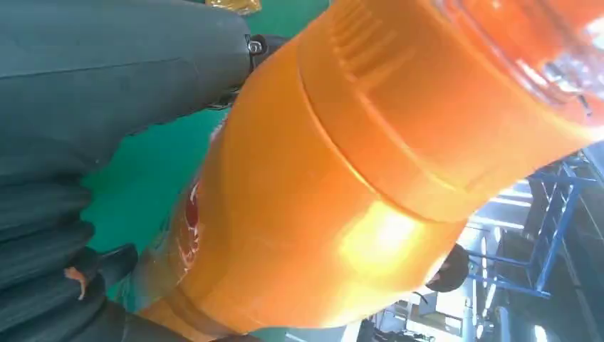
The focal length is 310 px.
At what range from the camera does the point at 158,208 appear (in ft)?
1.339

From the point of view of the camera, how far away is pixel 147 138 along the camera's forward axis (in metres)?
0.383
